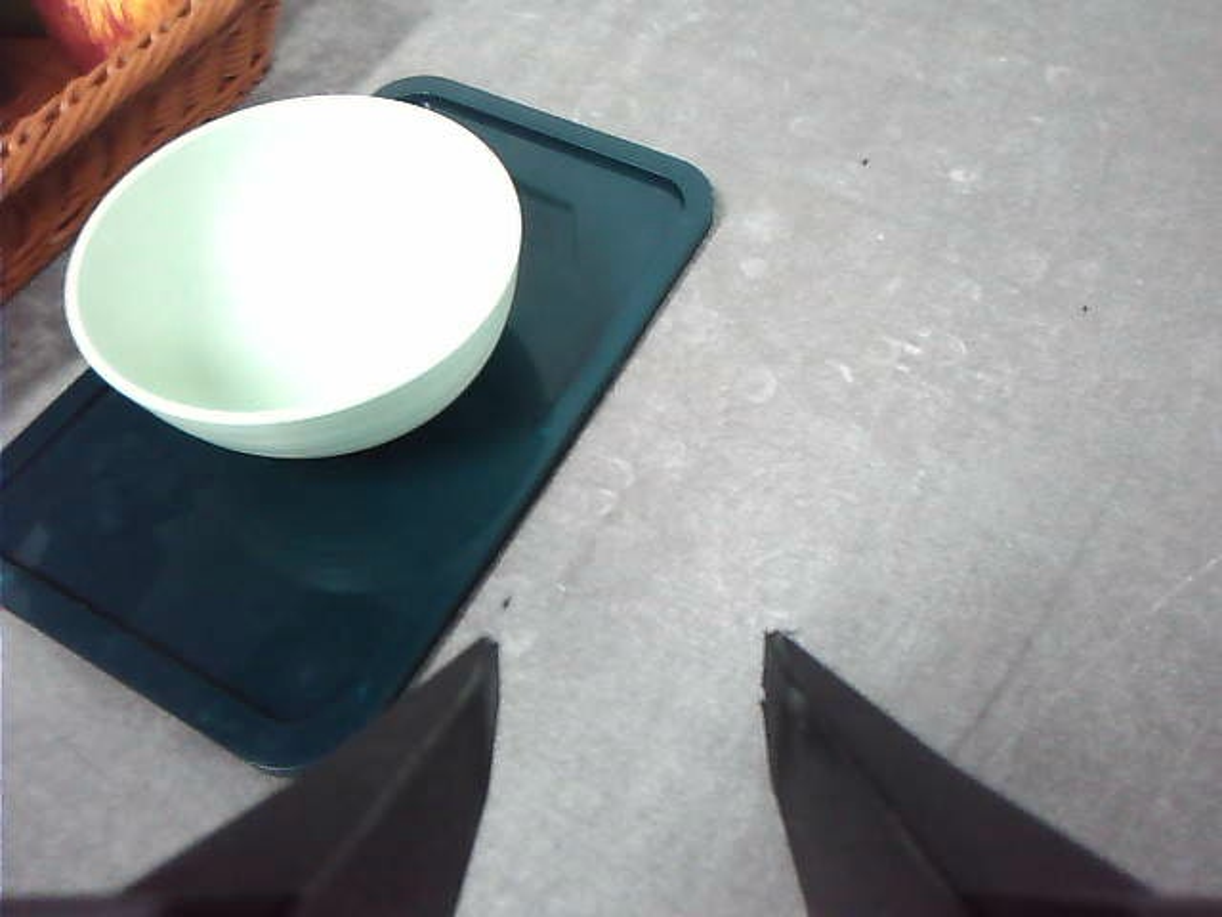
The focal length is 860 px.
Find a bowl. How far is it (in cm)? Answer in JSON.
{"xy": [291, 285], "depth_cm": 30.7}
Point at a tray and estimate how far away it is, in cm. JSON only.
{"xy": [270, 597], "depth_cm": 26.4}
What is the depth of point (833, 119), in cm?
37.8
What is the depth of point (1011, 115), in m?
0.38
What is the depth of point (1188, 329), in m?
0.32
